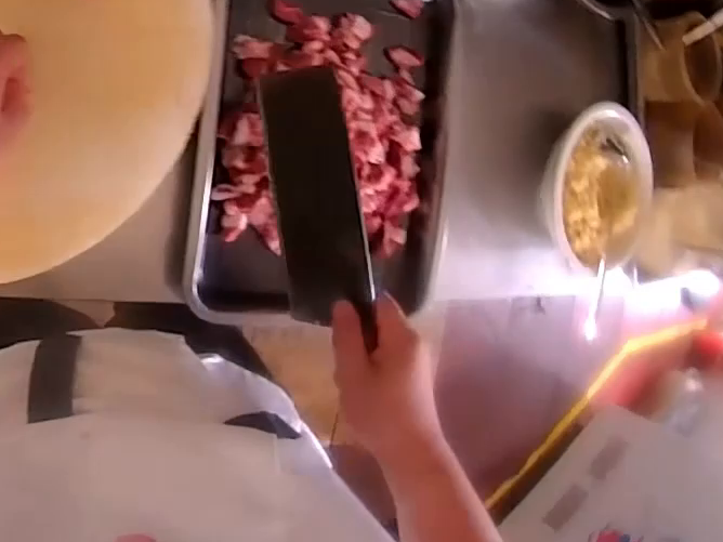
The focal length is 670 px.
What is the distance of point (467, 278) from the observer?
813mm

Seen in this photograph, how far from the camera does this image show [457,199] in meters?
0.78

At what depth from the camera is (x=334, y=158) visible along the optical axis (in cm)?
48.9

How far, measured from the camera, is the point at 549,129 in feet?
3.00

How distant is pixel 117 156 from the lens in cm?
54.2

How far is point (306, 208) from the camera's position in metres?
0.52

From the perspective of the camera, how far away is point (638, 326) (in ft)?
8.52

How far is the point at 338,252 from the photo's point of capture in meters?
0.52
